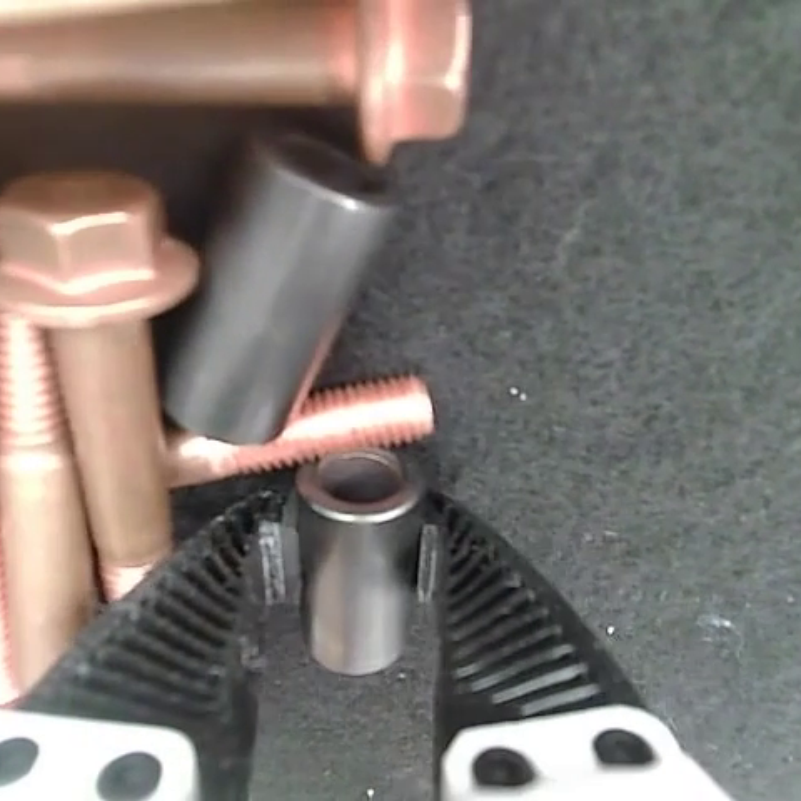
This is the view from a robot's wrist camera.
- need width of the small dark sleeve
(in centimeters)
- Just about 1.9 cm.
- How far away does the small dark sleeve sit from the point where this was shot in centimeters?
- Its depth is about 11.9 cm.
